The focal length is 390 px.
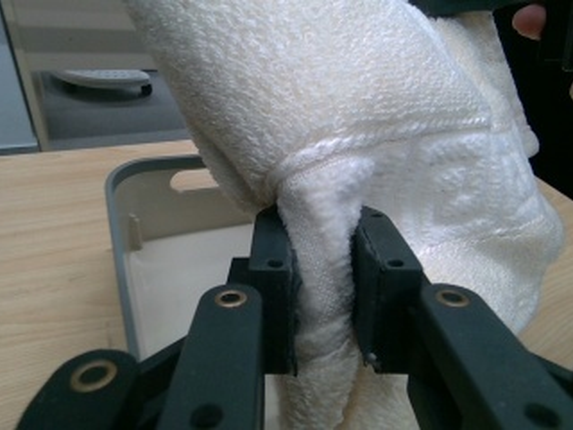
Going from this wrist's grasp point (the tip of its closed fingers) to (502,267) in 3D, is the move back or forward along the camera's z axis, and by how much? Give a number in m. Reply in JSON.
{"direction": "forward", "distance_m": 0.021}

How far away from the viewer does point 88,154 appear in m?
0.467

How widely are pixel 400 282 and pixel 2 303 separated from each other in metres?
0.335

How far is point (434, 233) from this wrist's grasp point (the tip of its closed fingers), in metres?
0.041

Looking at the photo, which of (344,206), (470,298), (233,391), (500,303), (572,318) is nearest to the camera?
(233,391)

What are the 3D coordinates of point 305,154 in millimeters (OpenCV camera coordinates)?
(4, -14, 91)

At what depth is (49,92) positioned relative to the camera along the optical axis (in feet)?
5.739

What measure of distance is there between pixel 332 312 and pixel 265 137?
0.044 meters

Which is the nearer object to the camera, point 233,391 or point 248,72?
point 233,391

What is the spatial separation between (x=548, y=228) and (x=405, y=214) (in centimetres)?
6.2

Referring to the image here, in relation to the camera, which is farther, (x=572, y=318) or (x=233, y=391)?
(x=572, y=318)

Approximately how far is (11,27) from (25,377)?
1.236m

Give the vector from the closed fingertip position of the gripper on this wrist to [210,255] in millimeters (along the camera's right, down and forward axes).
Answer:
(-81, 31, 259)

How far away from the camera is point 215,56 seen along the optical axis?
88 mm

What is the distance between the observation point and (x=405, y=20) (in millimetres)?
120

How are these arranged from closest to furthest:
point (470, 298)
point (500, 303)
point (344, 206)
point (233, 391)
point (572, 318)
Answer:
point (233, 391), point (470, 298), point (344, 206), point (500, 303), point (572, 318)

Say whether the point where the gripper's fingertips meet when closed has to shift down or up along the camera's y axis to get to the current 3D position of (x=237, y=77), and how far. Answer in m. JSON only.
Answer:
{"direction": "up", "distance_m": 0.039}

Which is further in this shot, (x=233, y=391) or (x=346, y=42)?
(x=346, y=42)

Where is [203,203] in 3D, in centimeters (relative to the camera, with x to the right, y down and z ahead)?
(-8.1, -1.1, 37.6)

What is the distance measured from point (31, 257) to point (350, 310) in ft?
1.127

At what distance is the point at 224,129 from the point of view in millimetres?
93

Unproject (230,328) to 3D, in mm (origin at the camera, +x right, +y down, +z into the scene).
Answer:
(-9, 18, 63)

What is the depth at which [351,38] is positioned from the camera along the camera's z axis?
0.104 meters

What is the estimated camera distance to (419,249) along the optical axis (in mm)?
121

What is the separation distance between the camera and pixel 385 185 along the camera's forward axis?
0.366 ft

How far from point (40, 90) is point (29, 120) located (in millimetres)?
230

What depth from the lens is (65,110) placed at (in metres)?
1.651
